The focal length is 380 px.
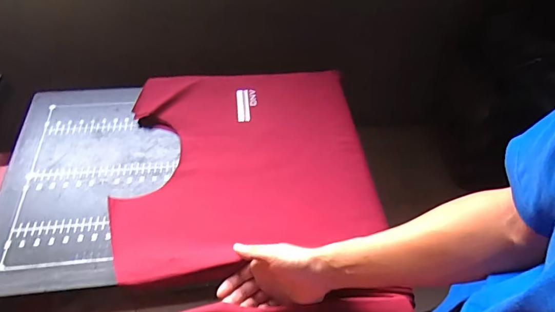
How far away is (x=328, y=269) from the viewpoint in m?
0.48

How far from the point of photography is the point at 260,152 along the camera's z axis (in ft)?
2.23

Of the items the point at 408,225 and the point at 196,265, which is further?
the point at 196,265

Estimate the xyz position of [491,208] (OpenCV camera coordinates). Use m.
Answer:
(0.236, 0.058, 0.424)

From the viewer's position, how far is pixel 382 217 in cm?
60.2

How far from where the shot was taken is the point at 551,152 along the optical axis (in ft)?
1.09

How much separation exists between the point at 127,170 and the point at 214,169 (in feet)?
0.49

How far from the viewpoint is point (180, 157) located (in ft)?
2.17

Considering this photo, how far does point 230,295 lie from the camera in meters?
0.52

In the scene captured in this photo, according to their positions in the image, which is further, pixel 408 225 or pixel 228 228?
pixel 228 228

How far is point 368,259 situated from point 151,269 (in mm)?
288

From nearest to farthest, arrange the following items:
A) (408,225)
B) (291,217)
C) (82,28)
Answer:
(408,225)
(291,217)
(82,28)

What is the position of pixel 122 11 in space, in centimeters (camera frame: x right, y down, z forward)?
(-44.4, -41.6, 110.3)

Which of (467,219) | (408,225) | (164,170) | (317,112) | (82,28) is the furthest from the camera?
(82,28)

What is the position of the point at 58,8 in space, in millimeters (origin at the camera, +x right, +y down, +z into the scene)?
(-655, -441, 1149)

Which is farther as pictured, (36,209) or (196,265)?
(36,209)

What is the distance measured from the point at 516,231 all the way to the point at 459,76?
2.382 feet

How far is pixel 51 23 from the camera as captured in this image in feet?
4.00

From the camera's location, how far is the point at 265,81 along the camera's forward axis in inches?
31.61

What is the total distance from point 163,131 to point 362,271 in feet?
1.44

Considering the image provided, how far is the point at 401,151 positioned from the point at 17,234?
3.375 feet

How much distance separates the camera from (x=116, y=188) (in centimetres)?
63.8

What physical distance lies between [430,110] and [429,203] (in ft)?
1.12
